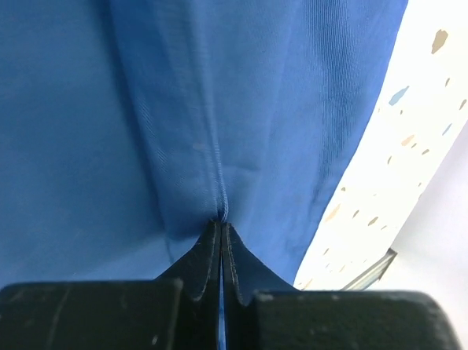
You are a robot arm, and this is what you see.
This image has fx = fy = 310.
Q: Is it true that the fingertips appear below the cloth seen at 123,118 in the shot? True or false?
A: True
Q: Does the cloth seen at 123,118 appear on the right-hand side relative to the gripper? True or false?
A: False
